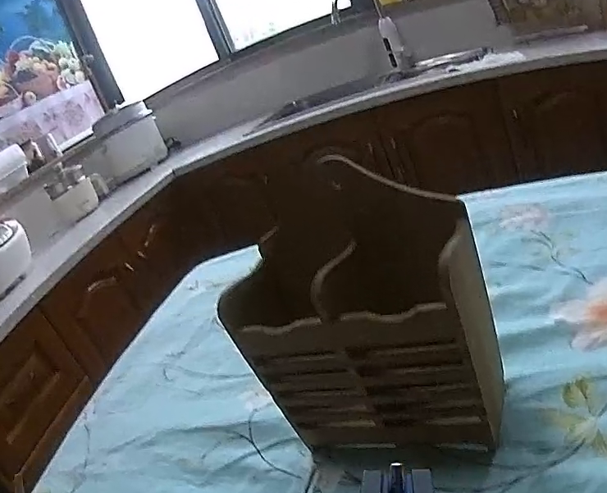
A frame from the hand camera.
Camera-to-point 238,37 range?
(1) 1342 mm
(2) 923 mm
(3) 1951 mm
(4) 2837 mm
(3)
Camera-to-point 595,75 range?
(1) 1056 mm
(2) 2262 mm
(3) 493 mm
(1)
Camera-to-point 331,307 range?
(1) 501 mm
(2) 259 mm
(2)
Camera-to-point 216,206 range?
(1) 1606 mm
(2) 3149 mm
(1)
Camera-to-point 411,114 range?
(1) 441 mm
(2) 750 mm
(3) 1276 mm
(3)
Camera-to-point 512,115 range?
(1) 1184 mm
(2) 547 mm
(1)
